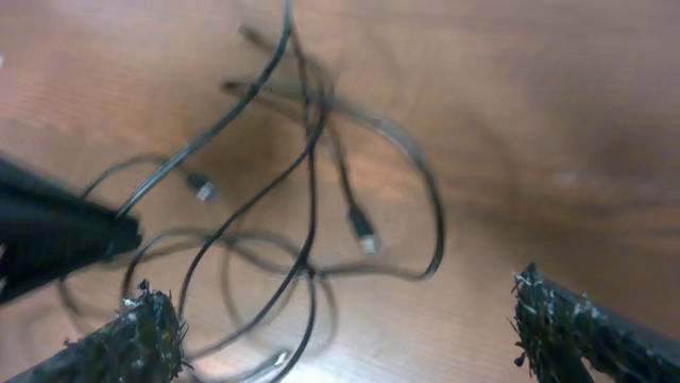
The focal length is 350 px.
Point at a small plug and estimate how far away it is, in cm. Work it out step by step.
Position in the image: (369, 240)
Opposite edges: (351, 205), (376, 255)
Span in the image = sqrt((376 - 351)^2 + (255 - 205)^2) = 56 px
True span: about 5.0 cm
Depth = focal length * true span / span in the image = 350 * 5.0 / 56 = 31.2 cm
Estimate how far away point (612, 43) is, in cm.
31.1
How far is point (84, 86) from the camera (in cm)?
46.6
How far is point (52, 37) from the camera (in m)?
0.53
